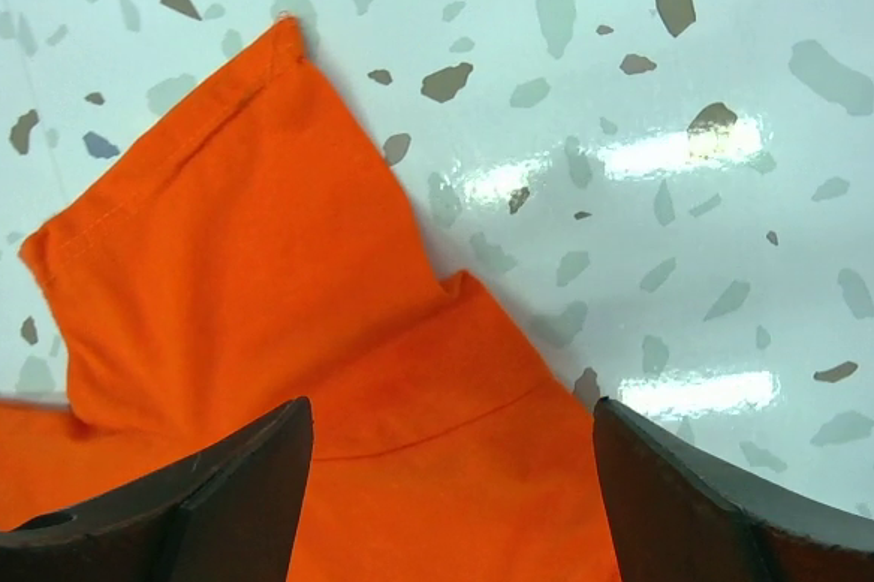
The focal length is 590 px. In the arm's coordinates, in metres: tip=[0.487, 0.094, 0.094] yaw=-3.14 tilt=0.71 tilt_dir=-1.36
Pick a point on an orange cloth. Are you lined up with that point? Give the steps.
Orange cloth: at (240, 271)
Spot straight below the gripper: (487, 359)
Gap right in the image ≈ -0.100 m
Gap up in the image ≈ 0.031 m
Image right, in the arm's axes = (cos(yaw), sin(yaw)) = (cos(-3.14), sin(-3.14)) = (-1.000, -0.002)
Image up, in the arm's axes = (-sin(yaw), cos(yaw)) = (0.002, -1.000)
Move = gap right × image right + gap up × image up = -0.100 × (-1.000, -0.002) + 0.031 × (0.002, -1.000) = (0.100, -0.031) m
Target = tip + move = (0.487, 0.094) + (0.100, -0.031) = (0.587, 0.063) m
Distance to move = √(0.100² + (-0.031)²) = 0.105 m
Lined up (within 0.02 m)? 0.105 ≥ 0.02, so no
